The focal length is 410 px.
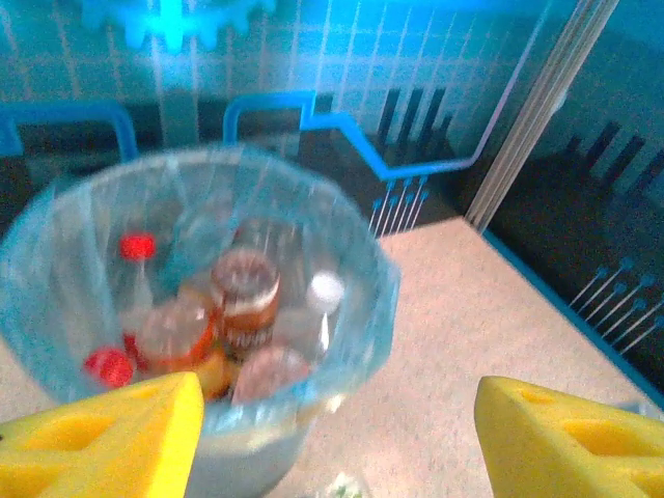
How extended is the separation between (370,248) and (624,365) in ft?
1.990

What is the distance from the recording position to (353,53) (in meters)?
0.496

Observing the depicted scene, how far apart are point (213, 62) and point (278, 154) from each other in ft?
0.489

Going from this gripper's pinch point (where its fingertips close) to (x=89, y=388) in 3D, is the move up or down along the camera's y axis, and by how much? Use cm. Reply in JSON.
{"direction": "down", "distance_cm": 4.0}

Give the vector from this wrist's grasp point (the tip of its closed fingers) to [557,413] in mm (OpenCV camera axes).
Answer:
(38, -5, -23)

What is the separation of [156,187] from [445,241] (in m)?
0.598

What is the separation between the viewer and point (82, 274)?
1.033 ft

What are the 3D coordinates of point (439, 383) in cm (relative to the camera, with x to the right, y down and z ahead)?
(15.4, 19.4, 57.9)

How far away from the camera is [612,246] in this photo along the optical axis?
668 mm

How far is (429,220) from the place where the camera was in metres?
0.834

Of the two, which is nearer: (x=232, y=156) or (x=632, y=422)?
(x=632, y=422)

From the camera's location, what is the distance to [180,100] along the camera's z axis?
437mm

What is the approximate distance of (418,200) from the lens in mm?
773

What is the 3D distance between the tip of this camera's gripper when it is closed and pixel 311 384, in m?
0.148

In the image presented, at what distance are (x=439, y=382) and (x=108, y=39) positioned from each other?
568mm

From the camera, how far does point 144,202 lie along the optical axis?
369 mm

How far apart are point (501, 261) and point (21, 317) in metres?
0.771

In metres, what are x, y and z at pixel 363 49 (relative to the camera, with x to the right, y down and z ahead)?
(0.039, -0.247, 0.499)

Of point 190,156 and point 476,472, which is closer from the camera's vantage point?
point 190,156

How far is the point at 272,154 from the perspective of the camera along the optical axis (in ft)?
1.777

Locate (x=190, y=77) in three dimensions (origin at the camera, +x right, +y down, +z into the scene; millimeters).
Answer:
(-150, -182, 426)

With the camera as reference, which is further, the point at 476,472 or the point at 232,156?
the point at 476,472

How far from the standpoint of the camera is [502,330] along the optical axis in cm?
67.4

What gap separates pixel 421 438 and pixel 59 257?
0.452m

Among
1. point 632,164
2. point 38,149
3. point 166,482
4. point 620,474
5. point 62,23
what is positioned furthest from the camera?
point 632,164

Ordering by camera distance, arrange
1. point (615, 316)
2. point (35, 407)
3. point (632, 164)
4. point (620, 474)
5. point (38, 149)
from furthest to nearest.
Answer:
point (615, 316) > point (632, 164) > point (35, 407) > point (38, 149) > point (620, 474)

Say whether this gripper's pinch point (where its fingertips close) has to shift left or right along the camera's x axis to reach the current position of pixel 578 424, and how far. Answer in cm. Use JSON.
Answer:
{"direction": "right", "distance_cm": 4.1}
